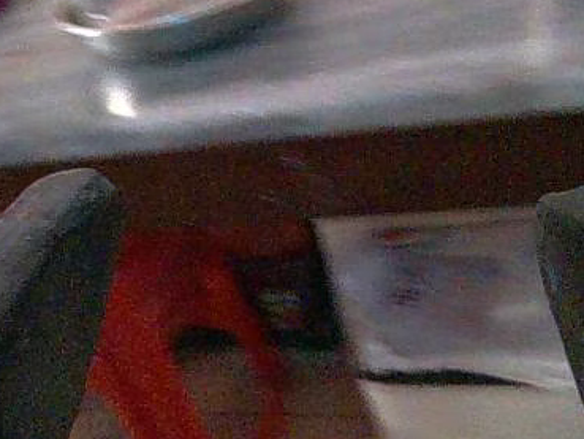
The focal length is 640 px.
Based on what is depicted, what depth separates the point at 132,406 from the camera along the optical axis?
641 millimetres

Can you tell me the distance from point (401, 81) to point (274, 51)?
80 mm

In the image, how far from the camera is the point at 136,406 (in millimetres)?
643

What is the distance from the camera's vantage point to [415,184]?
0.281 meters

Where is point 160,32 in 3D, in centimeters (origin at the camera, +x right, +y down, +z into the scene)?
(-6.5, -9.3, 31.1)

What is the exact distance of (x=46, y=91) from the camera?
13.38 inches

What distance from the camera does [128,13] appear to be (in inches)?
15.17

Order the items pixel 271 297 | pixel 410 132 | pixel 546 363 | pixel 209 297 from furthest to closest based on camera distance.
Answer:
pixel 271 297
pixel 209 297
pixel 546 363
pixel 410 132

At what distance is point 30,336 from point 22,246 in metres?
0.010

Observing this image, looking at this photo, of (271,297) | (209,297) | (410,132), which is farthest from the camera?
(271,297)

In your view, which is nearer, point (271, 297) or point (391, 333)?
point (391, 333)

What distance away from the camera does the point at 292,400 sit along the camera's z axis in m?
1.006

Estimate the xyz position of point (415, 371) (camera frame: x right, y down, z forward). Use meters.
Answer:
(0.134, 0.164, 0.724)

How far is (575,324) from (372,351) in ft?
2.193

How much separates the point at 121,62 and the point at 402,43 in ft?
0.509

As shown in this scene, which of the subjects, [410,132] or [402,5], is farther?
[402,5]

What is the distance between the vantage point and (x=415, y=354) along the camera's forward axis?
731 mm

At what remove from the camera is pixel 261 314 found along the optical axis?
1.049 metres

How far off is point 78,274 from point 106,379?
57.6 cm

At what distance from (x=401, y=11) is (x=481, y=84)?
0.093m

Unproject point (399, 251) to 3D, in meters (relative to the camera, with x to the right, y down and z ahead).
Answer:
(0.139, 0.040, 0.847)

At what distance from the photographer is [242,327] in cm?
88.8

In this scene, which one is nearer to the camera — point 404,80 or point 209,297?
point 404,80
